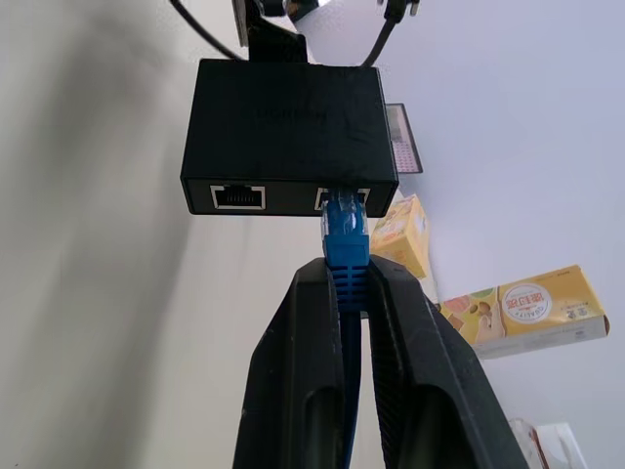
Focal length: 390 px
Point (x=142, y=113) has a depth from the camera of 9.0 inches.
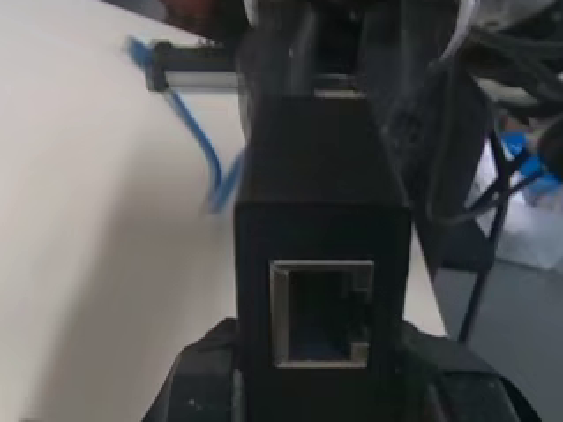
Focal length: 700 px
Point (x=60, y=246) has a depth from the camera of 10.7 inches.
